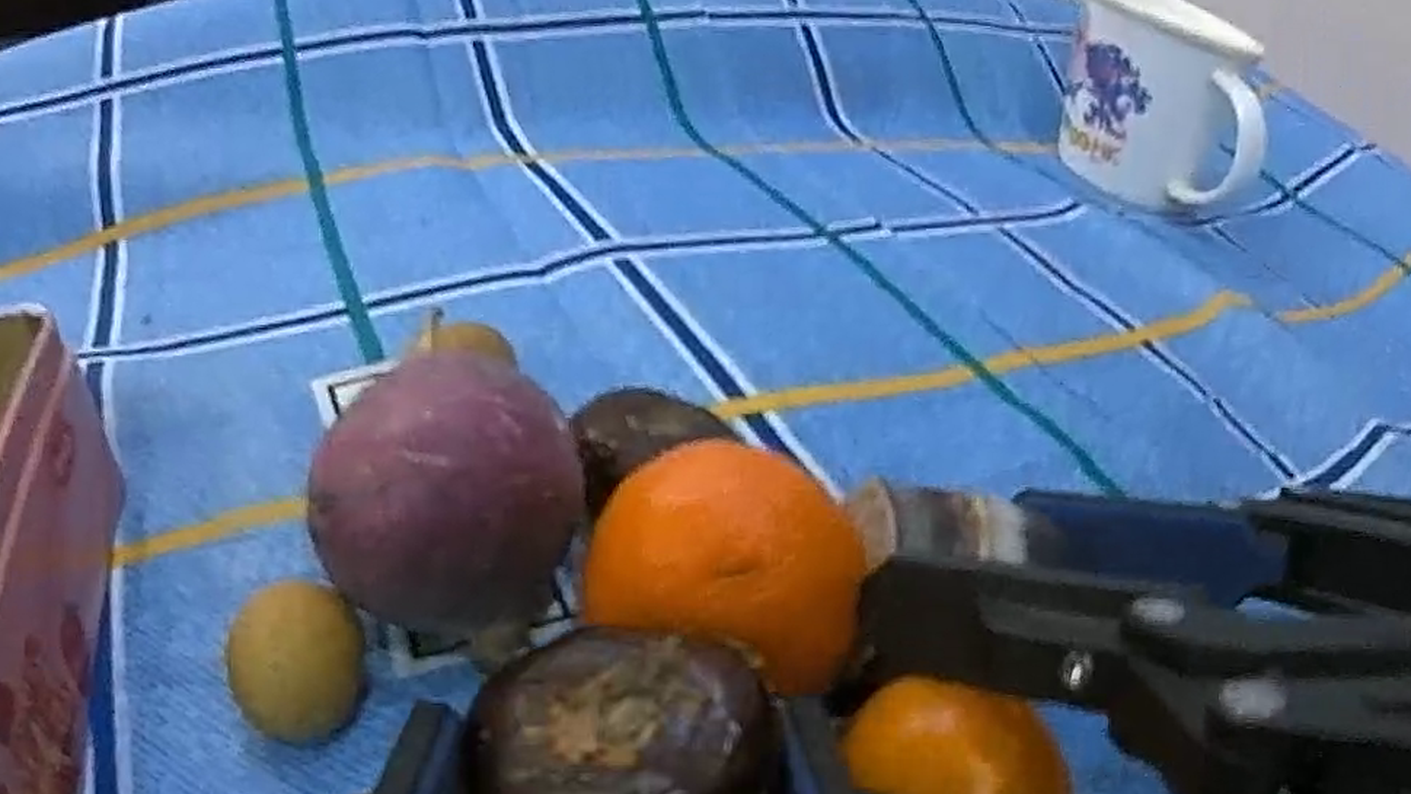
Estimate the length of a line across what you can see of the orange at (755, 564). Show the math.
Physical size ≈ 4.2 cm
Opposite edges: (604, 508), (855, 602)
Size in pixels = √((855 - 604)² + (602 - 508)²) = 268 px
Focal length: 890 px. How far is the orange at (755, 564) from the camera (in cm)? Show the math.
Depth = focal length · physical size / size in pixels = 890 · 4.2 / 268 = 13.9 cm
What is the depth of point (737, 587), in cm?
13.1
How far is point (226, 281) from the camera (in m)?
0.257
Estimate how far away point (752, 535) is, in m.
0.132
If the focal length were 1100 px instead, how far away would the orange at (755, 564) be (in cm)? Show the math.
Depth = focal length · physical size / size in pixels = 1100 · 4.2 / 268 = 17.2 cm
